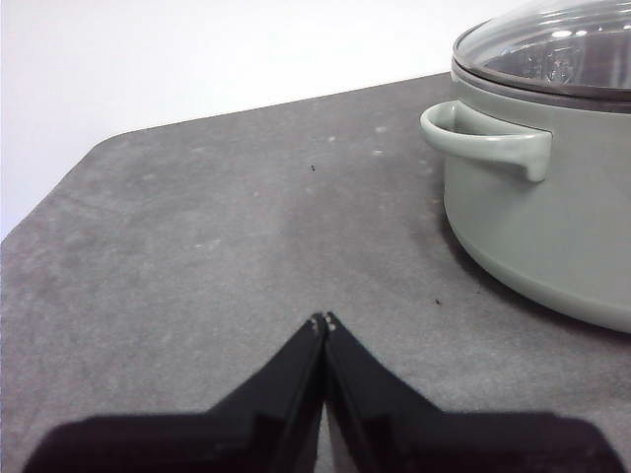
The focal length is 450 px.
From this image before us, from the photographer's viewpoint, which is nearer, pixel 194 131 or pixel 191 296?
pixel 191 296

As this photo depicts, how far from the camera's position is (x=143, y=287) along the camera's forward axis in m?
0.374

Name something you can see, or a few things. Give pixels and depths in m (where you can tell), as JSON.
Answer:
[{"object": "glass lid", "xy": [552, 50]}, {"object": "steamer", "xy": [552, 218], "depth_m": 0.225}]

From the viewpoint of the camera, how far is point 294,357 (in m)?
0.101

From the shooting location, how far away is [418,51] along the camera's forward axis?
747 mm

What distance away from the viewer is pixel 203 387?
0.901 ft

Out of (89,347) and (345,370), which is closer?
(345,370)

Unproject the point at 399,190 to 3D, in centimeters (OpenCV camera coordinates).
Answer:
(7.5, -4.5, 43.8)

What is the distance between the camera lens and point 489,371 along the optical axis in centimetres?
25.0

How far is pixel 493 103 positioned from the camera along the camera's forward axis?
0.757 ft

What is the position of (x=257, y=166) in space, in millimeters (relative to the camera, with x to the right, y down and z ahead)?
(-80, -88, 553)

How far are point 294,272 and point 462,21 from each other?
58.5 cm

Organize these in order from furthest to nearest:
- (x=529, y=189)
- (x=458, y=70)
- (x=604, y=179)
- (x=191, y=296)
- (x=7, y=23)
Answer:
(x=7, y=23), (x=191, y=296), (x=458, y=70), (x=529, y=189), (x=604, y=179)

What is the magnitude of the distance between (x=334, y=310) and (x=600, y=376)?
159 mm

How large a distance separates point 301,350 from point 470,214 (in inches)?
8.09

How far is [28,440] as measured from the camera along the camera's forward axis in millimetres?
263

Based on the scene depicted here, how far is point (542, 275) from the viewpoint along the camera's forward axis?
0.246 m

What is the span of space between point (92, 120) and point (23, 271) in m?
0.388
